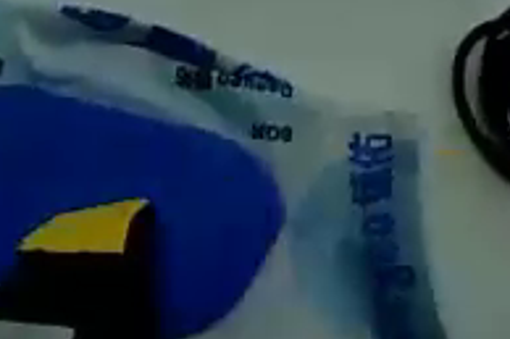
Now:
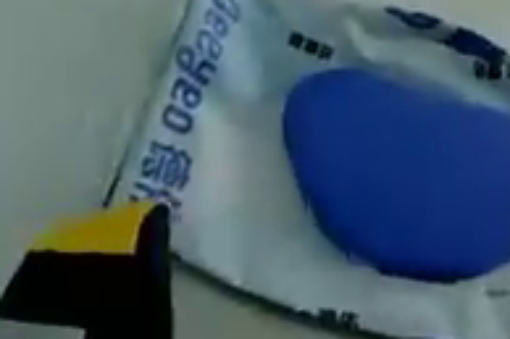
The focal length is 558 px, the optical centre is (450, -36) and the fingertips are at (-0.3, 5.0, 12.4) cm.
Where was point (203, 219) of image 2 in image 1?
out of view
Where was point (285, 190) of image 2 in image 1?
out of view
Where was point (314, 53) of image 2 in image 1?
out of view
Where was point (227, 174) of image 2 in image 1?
out of view
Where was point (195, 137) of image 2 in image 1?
out of view
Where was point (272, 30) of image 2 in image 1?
out of view
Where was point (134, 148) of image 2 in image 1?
out of view
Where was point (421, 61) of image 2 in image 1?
[109, 71]
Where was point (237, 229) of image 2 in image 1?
out of view
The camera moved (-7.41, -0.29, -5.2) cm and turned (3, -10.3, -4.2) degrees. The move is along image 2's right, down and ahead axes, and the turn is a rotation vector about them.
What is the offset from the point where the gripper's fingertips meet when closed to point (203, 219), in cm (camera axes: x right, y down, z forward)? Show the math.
In image 1: out of view, so can't triangulate
Depth by eye ≈ 14.6 cm
Right of the camera ≈ -7.6 cm
Down from the camera ≈ 7.8 cm
From the fingertips = (right, down, depth) - fingertips = (-7.6, 7.8, 14.6) - (-0.3, 5.0, 12.4) = (-7.3, 2.8, 2.2) cm
Would the fingertips close on that exact spot? no
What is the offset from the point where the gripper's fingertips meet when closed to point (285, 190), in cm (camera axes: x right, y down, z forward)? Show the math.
In image 1: out of view, so can't triangulate
Depth by eye ≈ 16.7 cm
Right of the camera ≈ -5.4 cm
Down from the camera ≈ 7.4 cm
From the fingertips = (right, down, depth) - fingertips = (-5.4, 7.4, 16.7) - (-0.3, 5.0, 12.4) = (-5.1, 2.4, 4.3) cm
Would the fingertips close on that exact spot? no
